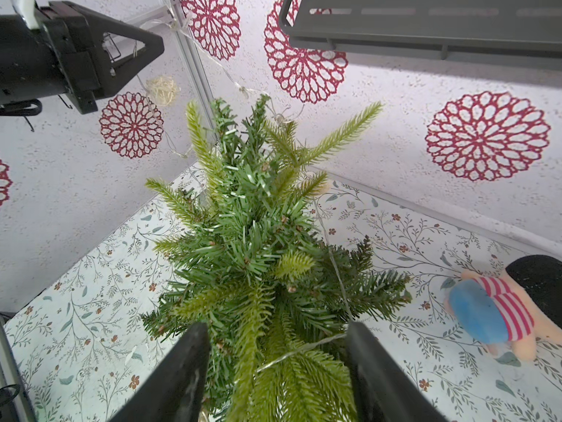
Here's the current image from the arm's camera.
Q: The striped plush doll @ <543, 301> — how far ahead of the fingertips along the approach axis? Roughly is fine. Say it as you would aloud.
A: Eighteen centimetres.
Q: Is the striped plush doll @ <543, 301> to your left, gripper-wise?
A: Nope.
